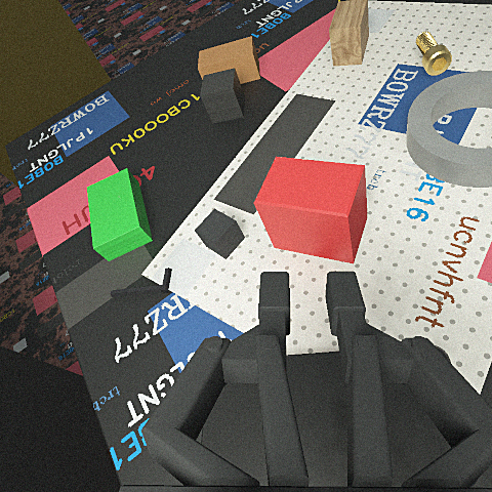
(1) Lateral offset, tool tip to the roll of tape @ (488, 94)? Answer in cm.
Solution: 17.0 centimeters right
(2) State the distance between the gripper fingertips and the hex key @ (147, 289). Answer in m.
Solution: Roughly 0.207 meters
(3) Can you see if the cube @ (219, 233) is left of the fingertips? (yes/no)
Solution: Yes
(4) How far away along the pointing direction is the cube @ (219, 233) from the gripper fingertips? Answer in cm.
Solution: Roughly 14.4 centimeters
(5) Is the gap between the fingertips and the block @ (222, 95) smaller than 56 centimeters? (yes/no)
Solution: Yes
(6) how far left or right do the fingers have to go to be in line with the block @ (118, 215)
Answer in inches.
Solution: 6.2 inches left
